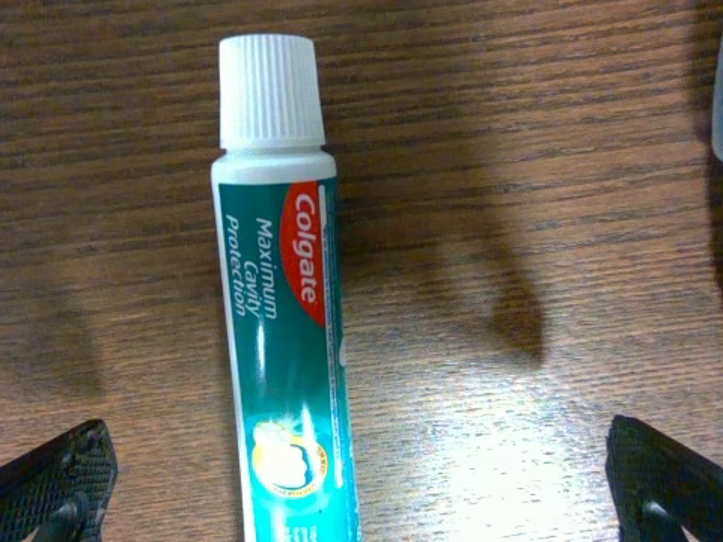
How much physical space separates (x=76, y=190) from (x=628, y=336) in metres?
0.13

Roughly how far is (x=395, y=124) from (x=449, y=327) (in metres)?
0.05

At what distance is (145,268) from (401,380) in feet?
0.20

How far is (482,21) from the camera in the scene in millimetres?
98

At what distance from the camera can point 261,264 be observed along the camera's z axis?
82 millimetres

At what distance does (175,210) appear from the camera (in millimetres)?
102

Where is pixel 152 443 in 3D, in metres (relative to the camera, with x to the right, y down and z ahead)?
(-0.049, 0.040, 0.113)

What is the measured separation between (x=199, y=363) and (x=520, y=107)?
0.09m

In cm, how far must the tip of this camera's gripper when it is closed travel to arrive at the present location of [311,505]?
1.6

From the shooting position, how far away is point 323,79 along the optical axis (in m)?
0.10

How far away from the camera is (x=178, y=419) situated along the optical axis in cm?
11.2

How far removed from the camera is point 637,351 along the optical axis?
0.12 m

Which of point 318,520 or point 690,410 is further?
point 690,410

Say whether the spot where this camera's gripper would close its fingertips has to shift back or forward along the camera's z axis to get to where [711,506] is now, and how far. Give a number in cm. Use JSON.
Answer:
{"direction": "back", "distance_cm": 2.6}

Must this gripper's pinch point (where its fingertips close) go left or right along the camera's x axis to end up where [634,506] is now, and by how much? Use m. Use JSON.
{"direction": "right", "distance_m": 0.051}

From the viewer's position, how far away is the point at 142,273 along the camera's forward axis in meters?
0.10

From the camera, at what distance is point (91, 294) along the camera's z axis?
0.10 meters

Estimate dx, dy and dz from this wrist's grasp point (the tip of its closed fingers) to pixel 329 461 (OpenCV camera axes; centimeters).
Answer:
(-0.4, 0.3, 0.2)

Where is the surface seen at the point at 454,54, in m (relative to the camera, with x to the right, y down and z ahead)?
(0.019, -0.044, 0.099)

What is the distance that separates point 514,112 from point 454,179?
1.9 cm

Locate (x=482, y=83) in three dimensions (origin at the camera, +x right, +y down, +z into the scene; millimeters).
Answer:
(25, -39, 101)

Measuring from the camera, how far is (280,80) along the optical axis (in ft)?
0.25

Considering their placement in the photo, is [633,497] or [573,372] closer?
[633,497]
